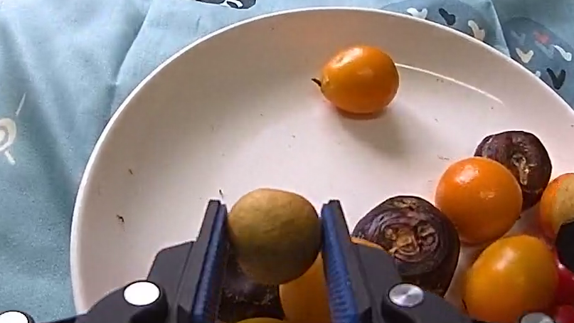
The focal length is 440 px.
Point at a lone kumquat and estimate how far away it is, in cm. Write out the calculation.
Pixel: (358, 78)
Edge pixels: (334, 107), (388, 53)
Span in pixels = sqrt((388 - 334)**2 + (107 - 53)**2) = 76 px
Real span ~ 3.8 cm
Distance = focal length * real span / span in pixels = 440 * 3.8 / 76 = 22.0 cm
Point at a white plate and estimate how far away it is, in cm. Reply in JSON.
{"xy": [158, 105], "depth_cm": 19.2}
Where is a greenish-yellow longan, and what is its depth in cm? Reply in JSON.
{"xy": [272, 235], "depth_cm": 10.9}
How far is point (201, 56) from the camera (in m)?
0.210
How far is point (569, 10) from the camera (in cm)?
30.6
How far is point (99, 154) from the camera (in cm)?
16.4
